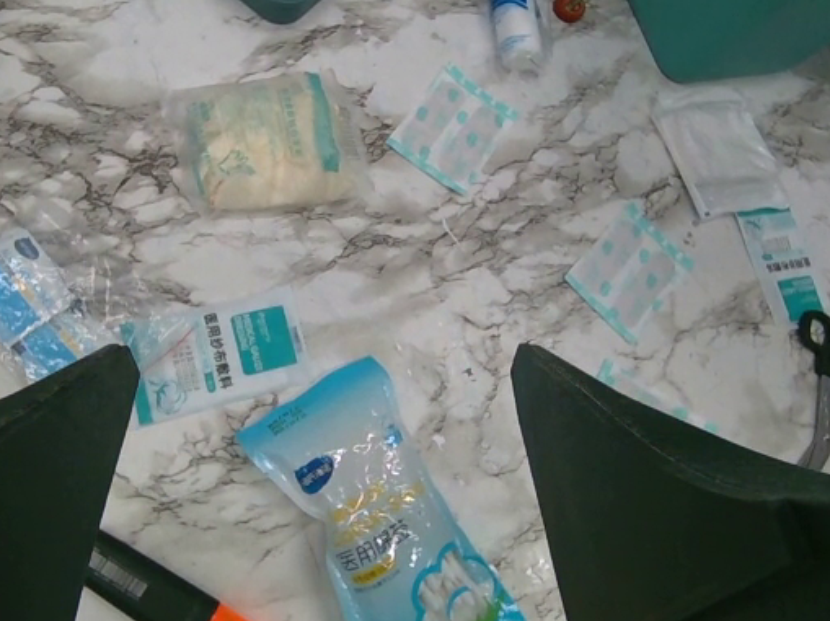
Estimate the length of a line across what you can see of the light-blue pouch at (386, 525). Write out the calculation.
True span ≈ 7.0 cm
Edge pixels: (326, 559), (440, 495)
Apparent span = sqrt((440 - 326)^2 + (559 - 495)^2) = 131 px
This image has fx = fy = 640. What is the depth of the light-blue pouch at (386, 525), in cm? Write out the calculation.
Depth = focal length * true span / apparent span = 640 * 7.0 / 131 = 34.2 cm
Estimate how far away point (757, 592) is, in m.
0.06
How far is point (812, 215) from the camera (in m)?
0.51
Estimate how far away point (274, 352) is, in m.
0.37
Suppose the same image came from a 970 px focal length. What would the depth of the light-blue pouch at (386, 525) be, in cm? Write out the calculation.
Depth = focal length * true span / apparent span = 970 * 7.0 / 131 = 51.8 cm
